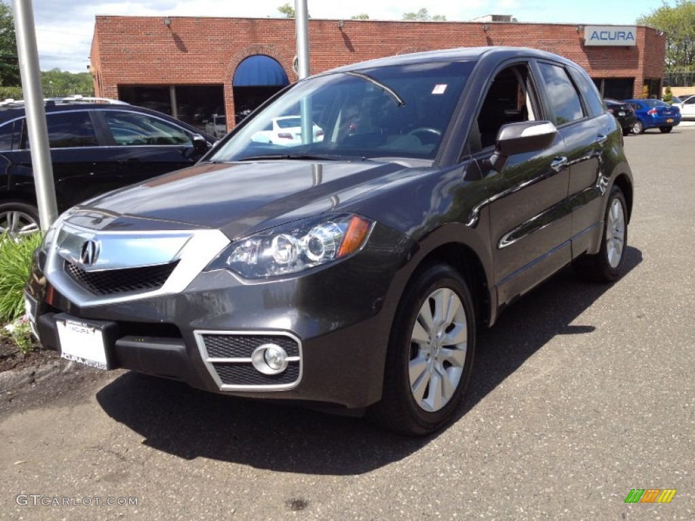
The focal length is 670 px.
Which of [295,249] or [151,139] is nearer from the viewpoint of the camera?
[295,249]

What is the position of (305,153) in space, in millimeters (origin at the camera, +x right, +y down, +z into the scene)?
(-237, -597, 3762)

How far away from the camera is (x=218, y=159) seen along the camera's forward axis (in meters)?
4.15

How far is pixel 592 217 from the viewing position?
15.9 feet

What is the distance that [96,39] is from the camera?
27453 millimetres

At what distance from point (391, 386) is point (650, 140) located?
2429cm

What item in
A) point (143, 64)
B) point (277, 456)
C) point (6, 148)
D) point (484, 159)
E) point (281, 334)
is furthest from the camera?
point (143, 64)

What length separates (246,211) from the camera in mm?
2787

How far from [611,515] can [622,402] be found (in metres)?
0.99

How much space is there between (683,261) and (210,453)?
4896mm

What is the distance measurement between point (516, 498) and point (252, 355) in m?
1.16

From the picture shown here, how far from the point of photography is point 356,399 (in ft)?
8.82

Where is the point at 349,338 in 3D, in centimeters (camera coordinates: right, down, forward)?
(1, 30, 260)

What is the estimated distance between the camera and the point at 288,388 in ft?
8.46

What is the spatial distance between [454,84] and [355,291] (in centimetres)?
164

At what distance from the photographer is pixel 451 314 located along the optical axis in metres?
3.16

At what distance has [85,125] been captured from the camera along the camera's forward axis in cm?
712

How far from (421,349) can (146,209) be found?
1.36 meters

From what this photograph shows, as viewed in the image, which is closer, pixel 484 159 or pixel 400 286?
pixel 400 286

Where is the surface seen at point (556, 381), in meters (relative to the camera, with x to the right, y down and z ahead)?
(1.13, 0.65, 3.63)

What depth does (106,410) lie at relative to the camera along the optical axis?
3561 millimetres

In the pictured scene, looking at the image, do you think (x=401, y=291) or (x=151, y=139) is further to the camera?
(x=151, y=139)

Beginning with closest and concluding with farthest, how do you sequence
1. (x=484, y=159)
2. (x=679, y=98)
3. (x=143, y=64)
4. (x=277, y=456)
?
1. (x=277, y=456)
2. (x=484, y=159)
3. (x=143, y=64)
4. (x=679, y=98)
